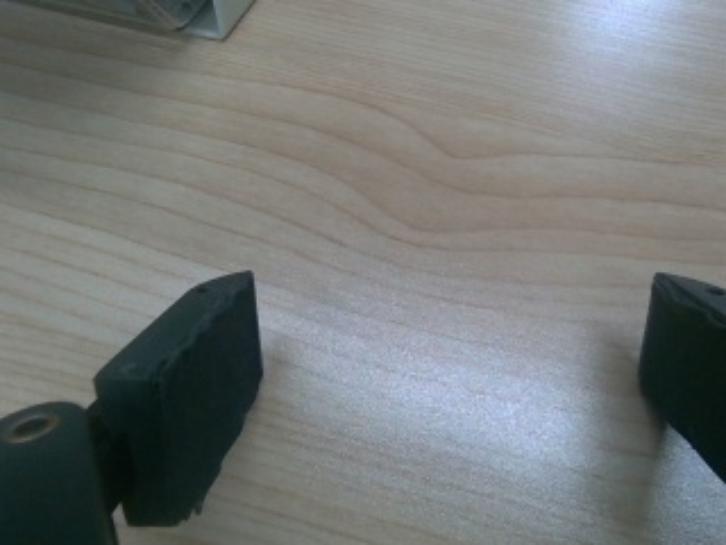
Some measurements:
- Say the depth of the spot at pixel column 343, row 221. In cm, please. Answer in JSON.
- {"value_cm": 12.7}
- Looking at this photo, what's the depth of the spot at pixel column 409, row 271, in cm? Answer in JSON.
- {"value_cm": 11.9}
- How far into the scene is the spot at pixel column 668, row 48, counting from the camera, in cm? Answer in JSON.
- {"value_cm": 14.7}
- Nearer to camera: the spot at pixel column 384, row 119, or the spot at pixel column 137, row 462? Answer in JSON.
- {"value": "spot at pixel column 137, row 462"}
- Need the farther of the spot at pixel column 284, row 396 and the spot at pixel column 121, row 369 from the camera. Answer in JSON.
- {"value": "spot at pixel column 284, row 396"}
